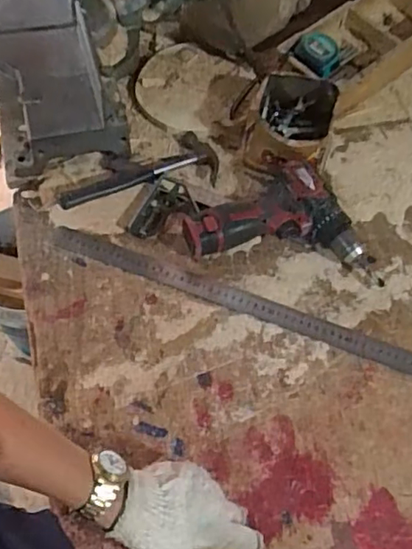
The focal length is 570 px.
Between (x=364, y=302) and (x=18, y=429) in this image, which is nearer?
(x=18, y=429)

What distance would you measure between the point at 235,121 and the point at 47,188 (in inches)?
11.27

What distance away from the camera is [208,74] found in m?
0.881

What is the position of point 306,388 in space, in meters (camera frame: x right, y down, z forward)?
(0.116, 0.133, 0.661)

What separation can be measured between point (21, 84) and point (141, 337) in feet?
1.341

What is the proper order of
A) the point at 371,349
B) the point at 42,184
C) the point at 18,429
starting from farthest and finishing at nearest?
the point at 42,184 → the point at 371,349 → the point at 18,429

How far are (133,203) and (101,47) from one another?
25.1 centimetres

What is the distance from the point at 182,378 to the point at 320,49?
50.9cm

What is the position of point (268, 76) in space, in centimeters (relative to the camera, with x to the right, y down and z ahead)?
(8.5, -27.2, 79.9)

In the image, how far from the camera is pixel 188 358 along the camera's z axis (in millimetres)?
674

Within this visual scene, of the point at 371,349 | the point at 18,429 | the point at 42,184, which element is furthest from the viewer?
the point at 42,184

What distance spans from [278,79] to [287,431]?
1.559 feet

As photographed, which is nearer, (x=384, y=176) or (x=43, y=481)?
(x=43, y=481)

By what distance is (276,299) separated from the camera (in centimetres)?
71.6

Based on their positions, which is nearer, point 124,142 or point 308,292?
point 308,292

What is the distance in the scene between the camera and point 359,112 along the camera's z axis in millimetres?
872

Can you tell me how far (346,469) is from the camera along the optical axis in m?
0.614

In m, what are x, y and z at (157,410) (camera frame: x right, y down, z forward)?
(-0.056, 0.154, 0.640)

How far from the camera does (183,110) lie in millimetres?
855

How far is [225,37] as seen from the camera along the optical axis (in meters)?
0.887

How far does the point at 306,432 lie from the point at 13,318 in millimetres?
769

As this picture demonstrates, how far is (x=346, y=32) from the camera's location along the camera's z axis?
89.5 centimetres

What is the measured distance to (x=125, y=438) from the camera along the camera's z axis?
2.032ft
